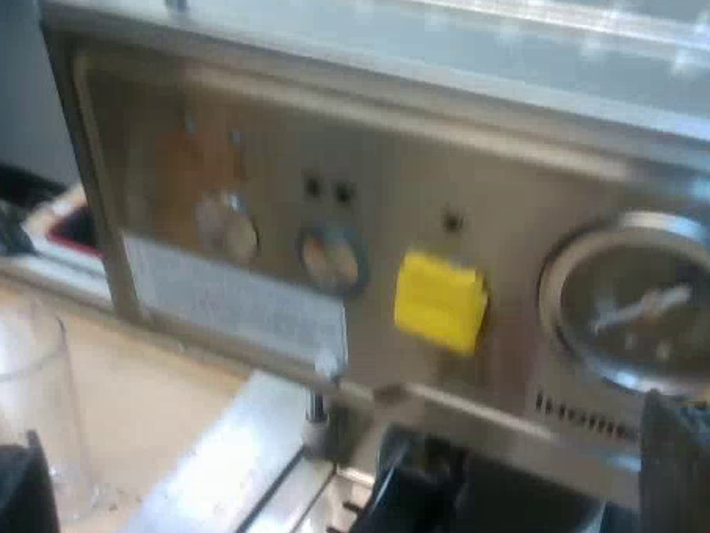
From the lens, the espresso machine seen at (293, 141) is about 20.7 centimetres away.
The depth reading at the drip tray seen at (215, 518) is 44.9 centimetres.
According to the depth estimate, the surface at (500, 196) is 19.1 centimetres from the camera.
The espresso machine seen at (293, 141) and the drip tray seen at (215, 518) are 28.7 centimetres apart.
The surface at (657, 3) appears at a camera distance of 22.9 centimetres.
